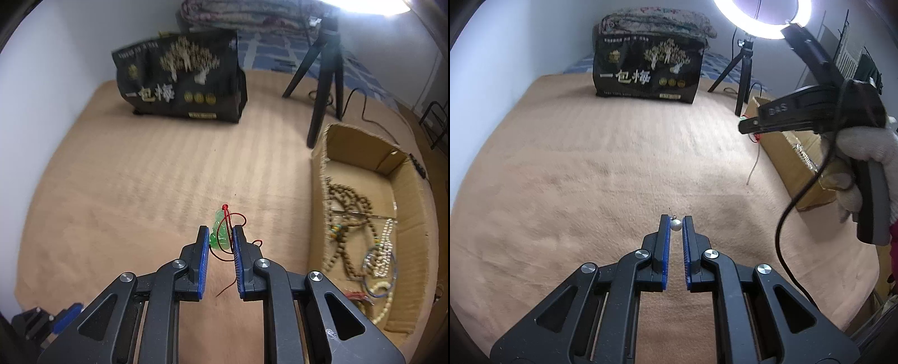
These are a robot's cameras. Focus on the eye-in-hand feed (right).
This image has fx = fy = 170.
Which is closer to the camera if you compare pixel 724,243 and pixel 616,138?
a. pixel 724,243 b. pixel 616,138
a
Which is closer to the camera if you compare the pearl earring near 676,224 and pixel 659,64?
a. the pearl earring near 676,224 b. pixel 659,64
a
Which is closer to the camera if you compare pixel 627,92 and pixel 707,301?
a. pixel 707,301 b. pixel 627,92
a
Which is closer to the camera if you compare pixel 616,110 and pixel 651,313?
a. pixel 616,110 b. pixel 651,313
b
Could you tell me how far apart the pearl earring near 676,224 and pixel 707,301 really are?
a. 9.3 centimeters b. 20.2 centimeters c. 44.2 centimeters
a
